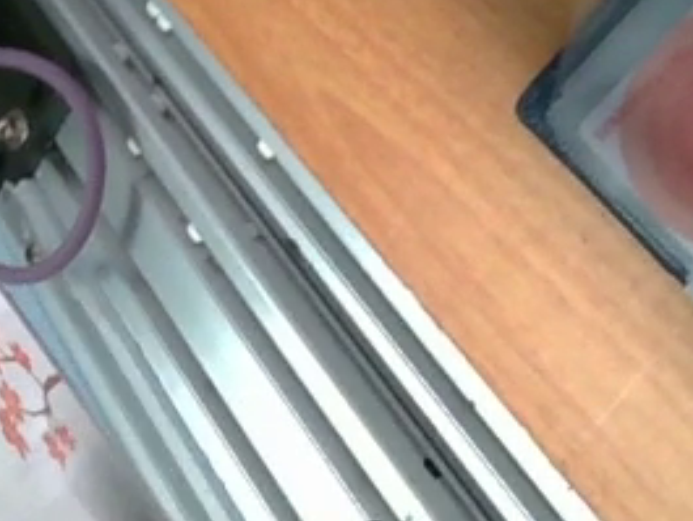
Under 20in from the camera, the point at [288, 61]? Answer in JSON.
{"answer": true}
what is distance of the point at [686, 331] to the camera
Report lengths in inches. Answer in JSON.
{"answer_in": 9.8}
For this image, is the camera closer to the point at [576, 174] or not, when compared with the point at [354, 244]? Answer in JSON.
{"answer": true}
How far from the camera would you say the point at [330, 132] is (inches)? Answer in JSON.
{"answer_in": 12.2}
